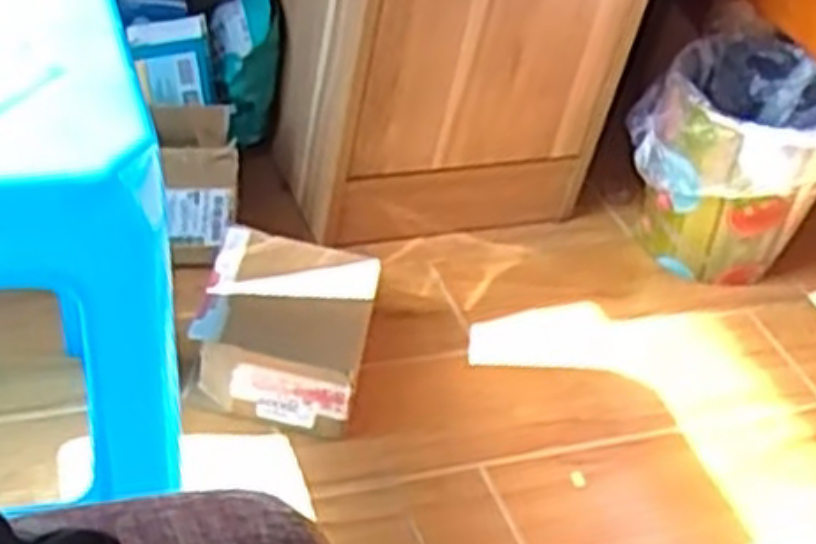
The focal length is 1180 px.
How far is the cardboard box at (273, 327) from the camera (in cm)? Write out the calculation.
Opposite edges: (305, 241), (261, 421)
Real size ≈ 19.1 cm
Apparent size = √((305 - 261)² + (421 - 241)²) = 185 px
Distance = focal length × real size / apparent size = 1180 × 19.1 / 185 = 121.8 cm
